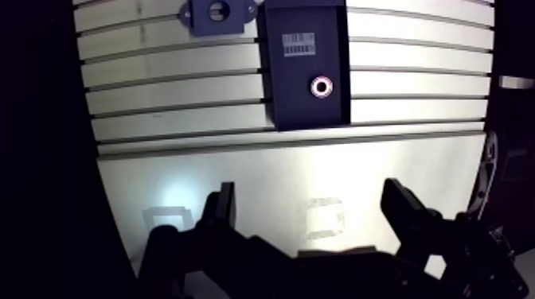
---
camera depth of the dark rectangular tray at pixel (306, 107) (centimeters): 50
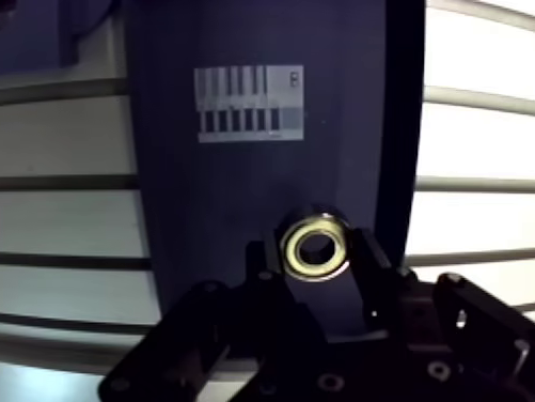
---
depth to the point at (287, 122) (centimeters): 19
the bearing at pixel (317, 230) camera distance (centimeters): 18
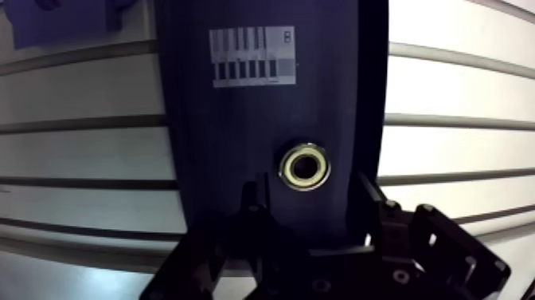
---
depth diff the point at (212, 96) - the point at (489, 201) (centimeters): -5
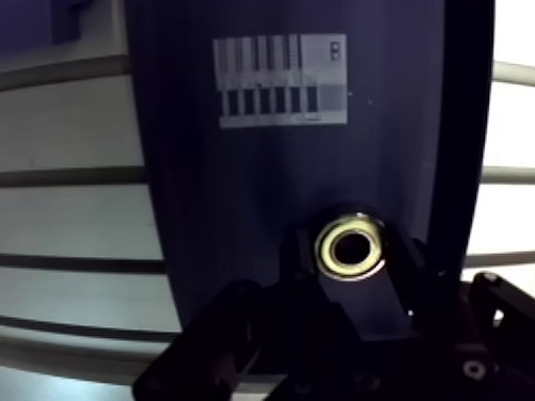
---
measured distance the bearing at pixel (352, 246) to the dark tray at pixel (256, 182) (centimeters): 5
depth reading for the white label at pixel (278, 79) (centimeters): 15
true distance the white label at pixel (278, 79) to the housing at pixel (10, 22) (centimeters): 11
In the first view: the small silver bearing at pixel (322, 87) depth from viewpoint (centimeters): 48
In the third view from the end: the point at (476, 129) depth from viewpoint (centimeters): 21
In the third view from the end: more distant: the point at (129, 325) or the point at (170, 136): point at (129, 325)
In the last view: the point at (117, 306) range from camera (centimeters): 21
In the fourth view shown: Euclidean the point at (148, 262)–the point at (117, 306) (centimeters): 4
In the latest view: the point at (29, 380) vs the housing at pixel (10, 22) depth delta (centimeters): 11
